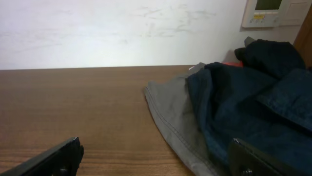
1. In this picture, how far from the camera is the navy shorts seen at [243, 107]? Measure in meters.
~0.335 m
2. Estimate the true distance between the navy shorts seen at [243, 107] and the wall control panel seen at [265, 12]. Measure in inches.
~16.4 in
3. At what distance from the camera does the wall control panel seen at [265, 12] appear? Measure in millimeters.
~543 mm
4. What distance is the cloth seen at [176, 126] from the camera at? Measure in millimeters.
~330 mm
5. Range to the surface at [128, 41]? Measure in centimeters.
~58.1 cm
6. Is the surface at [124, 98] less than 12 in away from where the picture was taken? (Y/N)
N
